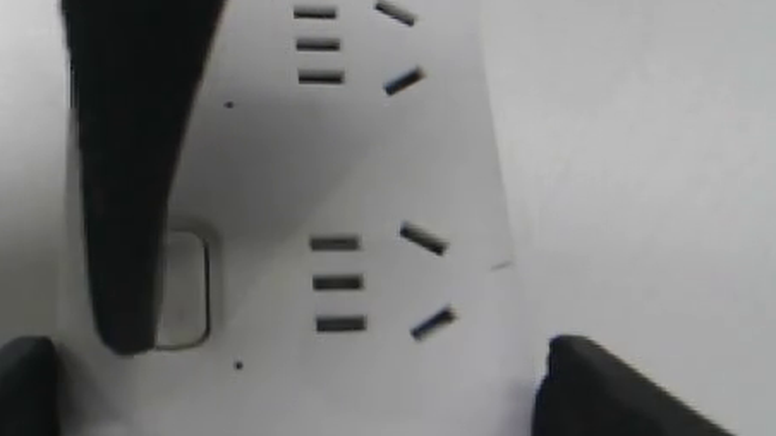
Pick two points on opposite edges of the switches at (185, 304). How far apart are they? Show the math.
Actual size ≈ 1.8 cm
Opposite edges: (182, 349), (191, 233)
Size in the image = sqrt((191 - 182)^2 + (349 - 233)^2) = 116 px
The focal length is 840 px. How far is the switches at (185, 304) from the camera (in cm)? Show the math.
Depth = focal length * actual size / size in the image = 840 * 1.8 / 116 = 13.0 cm
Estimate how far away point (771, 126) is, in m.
0.18
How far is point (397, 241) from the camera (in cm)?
13.1
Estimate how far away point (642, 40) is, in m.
0.19
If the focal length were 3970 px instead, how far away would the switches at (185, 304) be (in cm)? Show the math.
Depth = focal length * actual size / size in the image = 3970 * 1.8 / 116 = 61.6 cm
